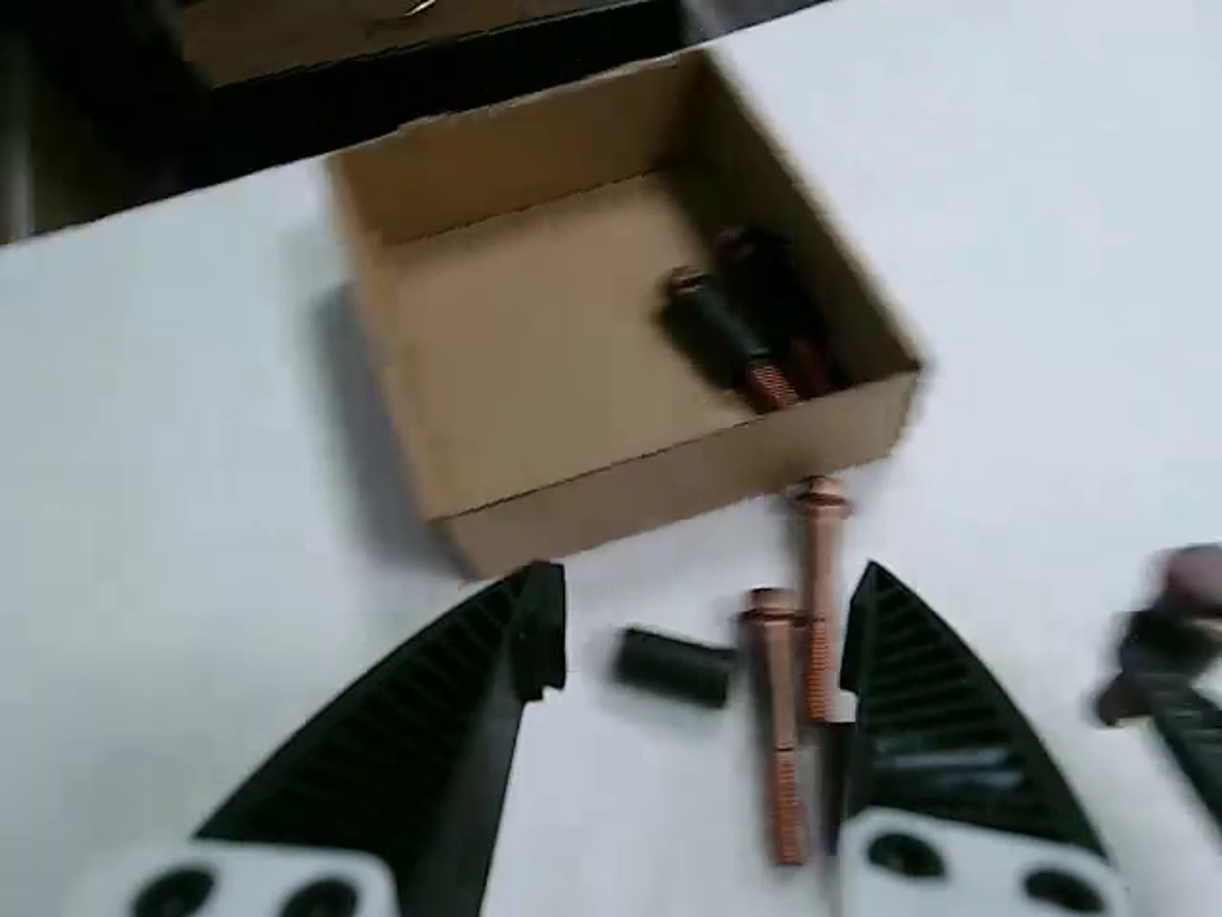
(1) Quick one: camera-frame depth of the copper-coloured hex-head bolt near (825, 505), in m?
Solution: Approximately 0.267 m
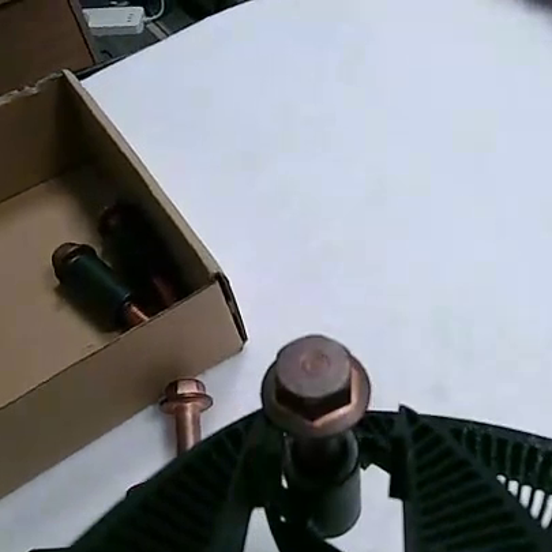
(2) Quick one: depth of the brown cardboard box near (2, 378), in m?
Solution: Approximately 0.270 m
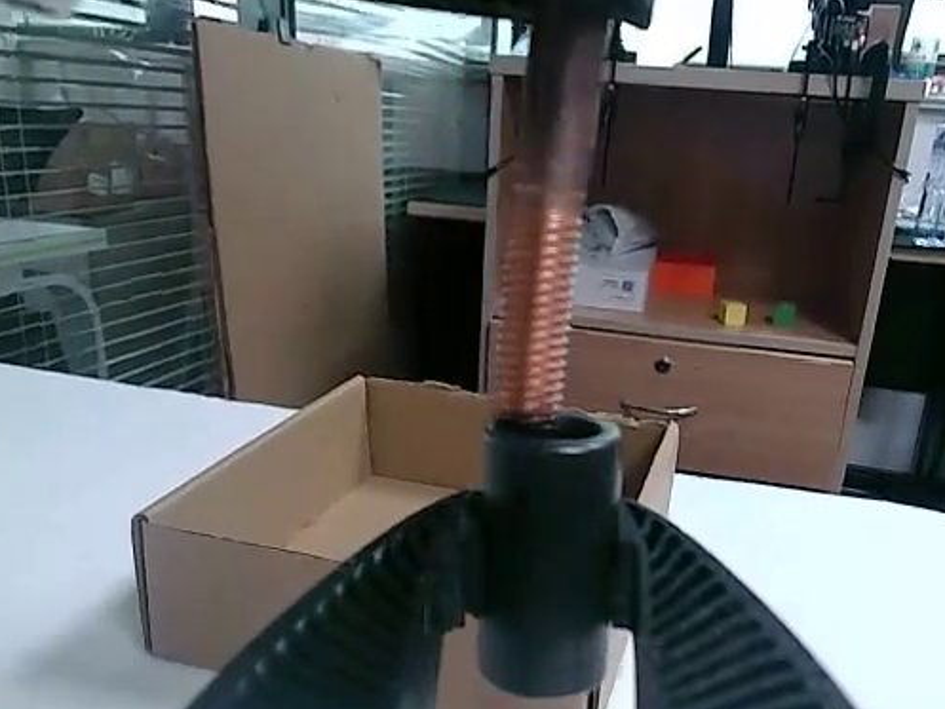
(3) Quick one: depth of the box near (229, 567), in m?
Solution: Approximately 0.267 m
